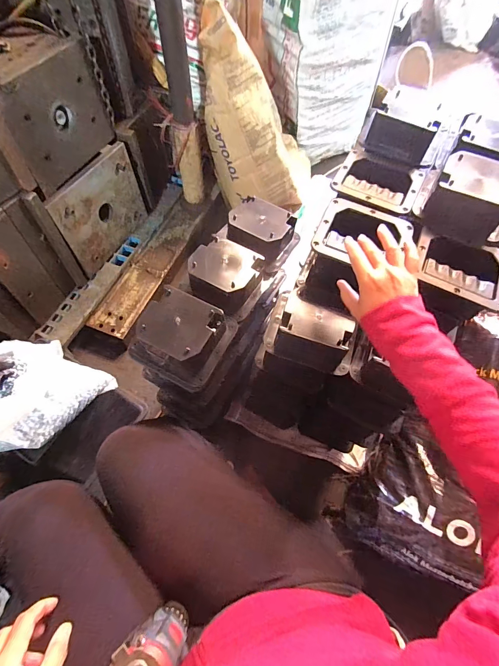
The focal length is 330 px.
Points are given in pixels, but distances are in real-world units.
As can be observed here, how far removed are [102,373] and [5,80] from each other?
2.087ft

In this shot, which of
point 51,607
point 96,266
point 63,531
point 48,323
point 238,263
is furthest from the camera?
point 96,266

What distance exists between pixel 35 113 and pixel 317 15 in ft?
2.94

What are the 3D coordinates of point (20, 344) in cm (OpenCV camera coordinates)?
(-41.7, 2.0, 59.6)

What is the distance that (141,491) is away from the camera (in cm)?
49.8

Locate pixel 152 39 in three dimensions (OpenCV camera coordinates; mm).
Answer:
(-320, -967, 1081)

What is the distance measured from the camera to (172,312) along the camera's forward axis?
53.0 cm

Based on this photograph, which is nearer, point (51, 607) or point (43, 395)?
point (51, 607)

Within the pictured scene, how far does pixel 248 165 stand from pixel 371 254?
2.690 feet

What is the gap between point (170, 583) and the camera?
46.2cm

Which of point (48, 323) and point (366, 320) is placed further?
point (48, 323)

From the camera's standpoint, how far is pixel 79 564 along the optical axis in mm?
433

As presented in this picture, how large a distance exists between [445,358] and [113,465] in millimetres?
486

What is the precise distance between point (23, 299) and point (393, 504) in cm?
104.9

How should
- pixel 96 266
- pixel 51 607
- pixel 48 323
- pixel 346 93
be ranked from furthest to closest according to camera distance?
pixel 346 93 > pixel 96 266 > pixel 48 323 > pixel 51 607

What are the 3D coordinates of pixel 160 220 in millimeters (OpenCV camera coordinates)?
(-328, -412, 1202)

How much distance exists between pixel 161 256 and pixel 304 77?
0.82 metres

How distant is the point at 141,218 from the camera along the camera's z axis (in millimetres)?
1163

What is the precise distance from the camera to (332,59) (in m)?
1.14

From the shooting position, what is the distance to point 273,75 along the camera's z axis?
1.28m

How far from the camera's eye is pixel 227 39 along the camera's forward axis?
88.2 centimetres

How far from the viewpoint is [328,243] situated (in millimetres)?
527
